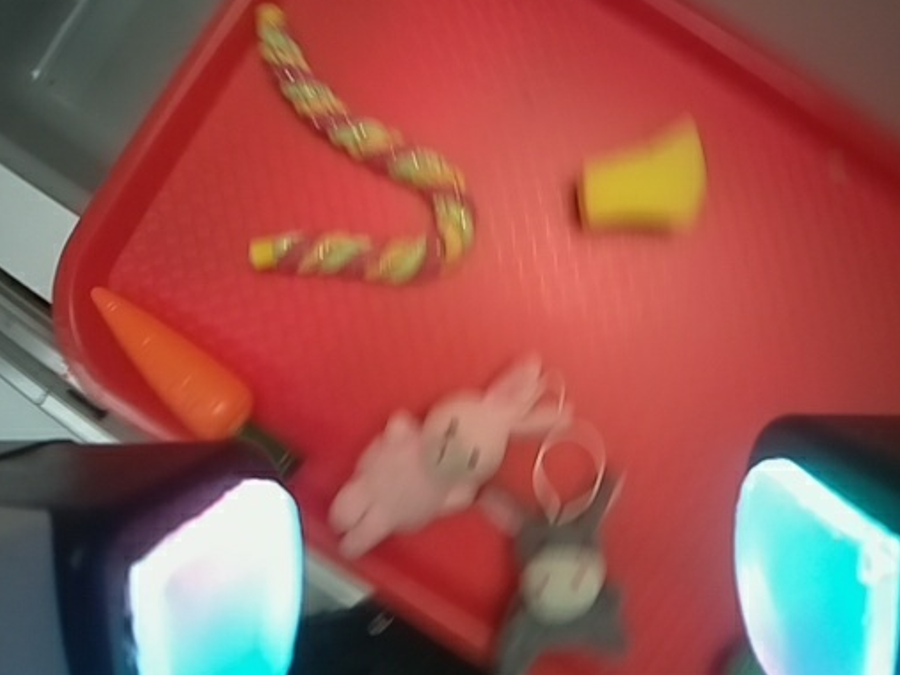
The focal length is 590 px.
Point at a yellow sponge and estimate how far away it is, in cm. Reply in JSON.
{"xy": [650, 187], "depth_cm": 25.1}
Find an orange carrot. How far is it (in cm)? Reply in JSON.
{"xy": [208, 398], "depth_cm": 24.8}
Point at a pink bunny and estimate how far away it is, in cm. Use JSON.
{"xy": [425, 471], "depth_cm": 23.9}
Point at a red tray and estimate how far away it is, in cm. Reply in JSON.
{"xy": [844, 279], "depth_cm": 27.8}
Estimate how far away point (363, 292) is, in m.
0.272
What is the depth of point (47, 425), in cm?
27.2
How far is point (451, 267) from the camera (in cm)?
26.8
